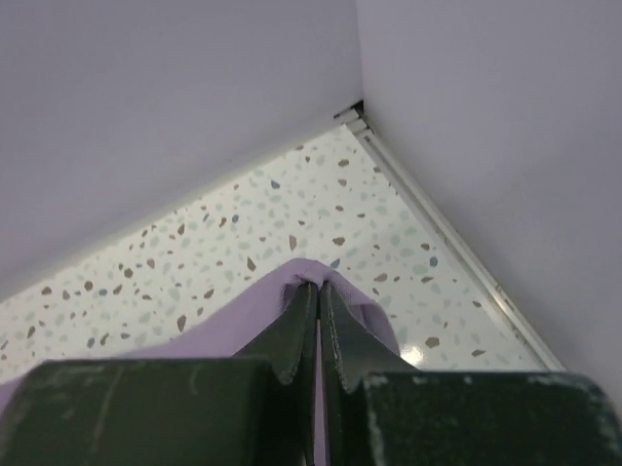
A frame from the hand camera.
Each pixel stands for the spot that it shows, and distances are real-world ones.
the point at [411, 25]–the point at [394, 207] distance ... 26 centimetres
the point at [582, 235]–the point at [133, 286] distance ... 62 centimetres
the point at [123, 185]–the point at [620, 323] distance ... 69 centimetres
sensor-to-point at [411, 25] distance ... 49 centimetres
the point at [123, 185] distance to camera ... 66 centimetres
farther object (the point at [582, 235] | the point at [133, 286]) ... the point at [133, 286]
